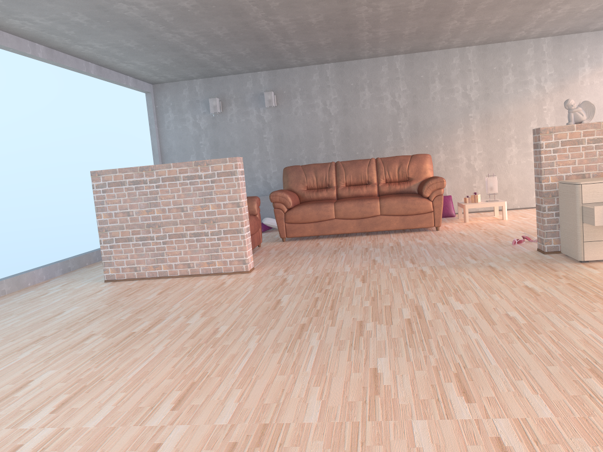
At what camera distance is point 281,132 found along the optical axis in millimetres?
8229

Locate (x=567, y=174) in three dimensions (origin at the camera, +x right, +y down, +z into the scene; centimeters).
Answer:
(219, -42, 430)

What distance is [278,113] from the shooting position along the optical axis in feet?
26.9

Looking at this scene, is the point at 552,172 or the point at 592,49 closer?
the point at 552,172

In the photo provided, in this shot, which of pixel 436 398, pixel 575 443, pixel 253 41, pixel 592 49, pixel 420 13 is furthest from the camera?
pixel 592 49

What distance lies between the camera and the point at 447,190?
7.99 m

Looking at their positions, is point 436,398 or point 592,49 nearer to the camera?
point 436,398

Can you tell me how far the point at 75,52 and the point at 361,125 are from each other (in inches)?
161

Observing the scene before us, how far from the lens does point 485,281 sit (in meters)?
3.65

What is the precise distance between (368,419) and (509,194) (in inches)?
268

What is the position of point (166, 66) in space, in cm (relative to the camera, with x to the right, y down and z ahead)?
(-186, -220, 721)

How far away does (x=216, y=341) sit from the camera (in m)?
2.87

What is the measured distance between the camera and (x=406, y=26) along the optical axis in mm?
6235

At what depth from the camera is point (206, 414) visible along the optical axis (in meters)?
1.99

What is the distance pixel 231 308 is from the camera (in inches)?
140

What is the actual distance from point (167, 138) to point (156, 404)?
6913mm

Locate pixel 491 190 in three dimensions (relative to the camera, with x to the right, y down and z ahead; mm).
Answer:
(2548, -476, 6984)

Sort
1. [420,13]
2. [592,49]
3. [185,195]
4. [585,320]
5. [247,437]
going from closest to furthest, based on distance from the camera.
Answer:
1. [247,437]
2. [585,320]
3. [185,195]
4. [420,13]
5. [592,49]

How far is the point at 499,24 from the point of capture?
654 cm

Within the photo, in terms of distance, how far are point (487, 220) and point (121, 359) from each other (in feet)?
18.0

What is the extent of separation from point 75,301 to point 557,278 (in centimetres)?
364

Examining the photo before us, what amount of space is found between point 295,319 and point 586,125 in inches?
115

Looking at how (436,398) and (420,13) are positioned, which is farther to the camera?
(420,13)
